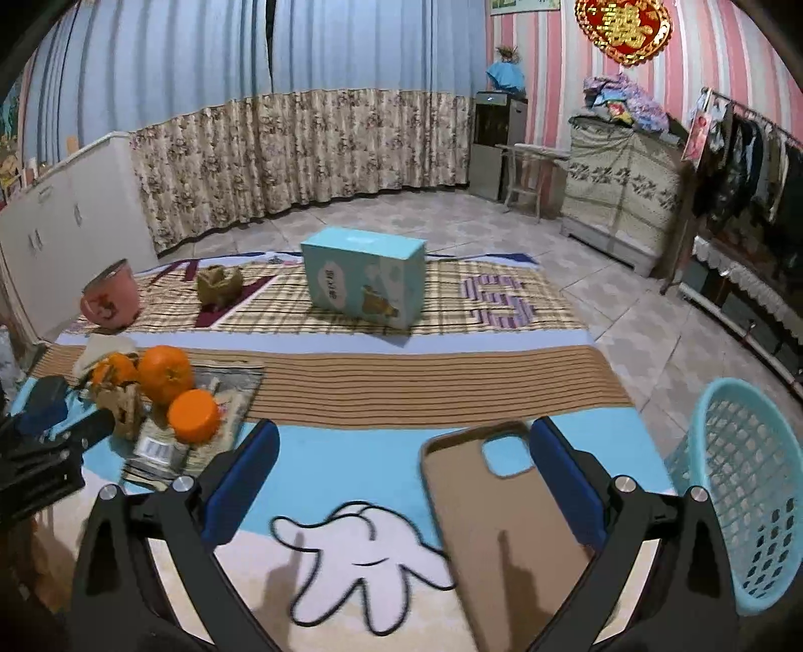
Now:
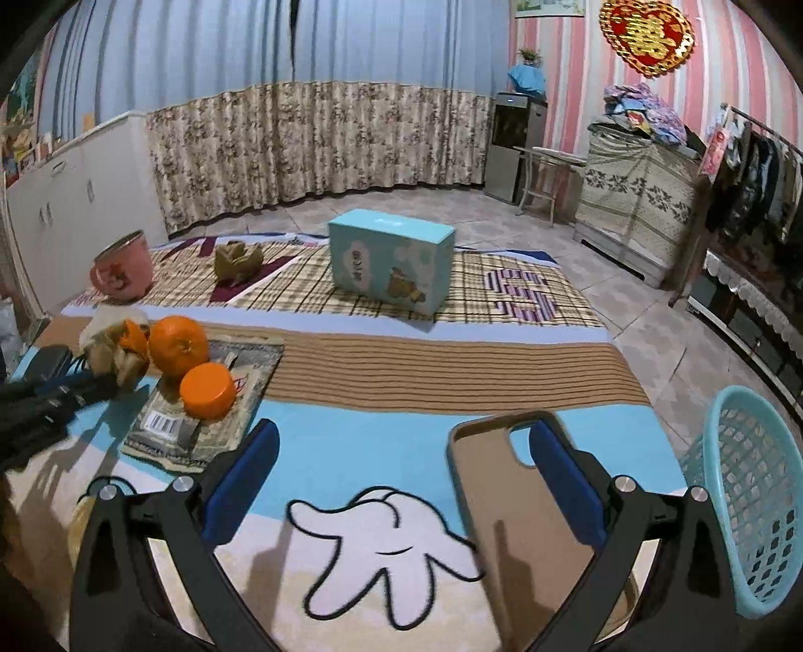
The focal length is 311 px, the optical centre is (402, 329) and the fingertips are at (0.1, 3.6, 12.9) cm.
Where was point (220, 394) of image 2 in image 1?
[206, 419]
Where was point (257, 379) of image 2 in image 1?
[240, 403]
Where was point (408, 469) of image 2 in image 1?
[383, 484]
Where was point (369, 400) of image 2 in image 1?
[345, 418]
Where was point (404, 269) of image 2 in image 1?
[375, 286]
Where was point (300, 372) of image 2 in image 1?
[279, 394]
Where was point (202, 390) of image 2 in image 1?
[189, 416]
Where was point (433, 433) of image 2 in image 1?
[406, 448]
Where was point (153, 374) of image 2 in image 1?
[144, 402]
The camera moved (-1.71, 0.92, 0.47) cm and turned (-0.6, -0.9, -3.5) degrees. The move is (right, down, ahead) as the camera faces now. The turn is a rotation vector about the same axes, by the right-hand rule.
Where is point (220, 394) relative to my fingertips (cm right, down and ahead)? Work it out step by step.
Match in image 1: (206, 419)
Lens distortion: too large to triangulate
Depth ≈ 16.6 cm
Right of the camera ≈ -11.3 cm
Down from the camera ≈ 4.1 cm
From the fingertips = (right, down, depth) - fingertips = (-11.3, 4.1, 16.6) - (0.1, 3.6, 12.9) = (-11.4, 0.5, 3.7) cm
If I closed now, would that point be between the fingertips? no
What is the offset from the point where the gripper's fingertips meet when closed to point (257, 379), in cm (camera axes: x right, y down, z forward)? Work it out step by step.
Match in image 1: (240, 403)
Lens distortion: too large to triangulate
Depth ≈ 19.2 cm
Right of the camera ≈ -9.8 cm
Down from the camera ≈ 3.4 cm
From the fingertips = (right, down, depth) - fingertips = (-9.8, 3.4, 19.2) - (0.1, 3.6, 12.9) = (-9.9, -0.2, 6.3) cm
If I closed now, would that point be between the fingertips? no
